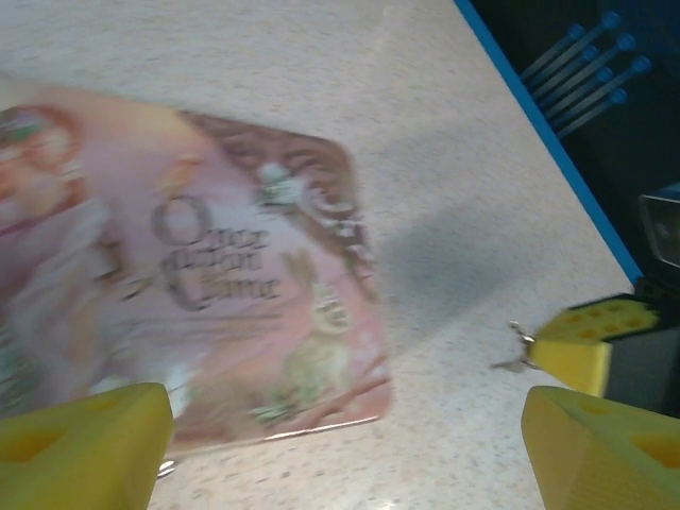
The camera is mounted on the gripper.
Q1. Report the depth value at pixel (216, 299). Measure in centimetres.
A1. 20.2 cm

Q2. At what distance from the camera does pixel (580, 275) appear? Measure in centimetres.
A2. 52.0 cm

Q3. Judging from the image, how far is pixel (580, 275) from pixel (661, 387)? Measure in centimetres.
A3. 34.3 cm

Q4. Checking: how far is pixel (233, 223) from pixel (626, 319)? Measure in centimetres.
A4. 22.0 cm

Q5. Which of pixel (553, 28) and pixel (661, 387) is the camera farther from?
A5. pixel (553, 28)

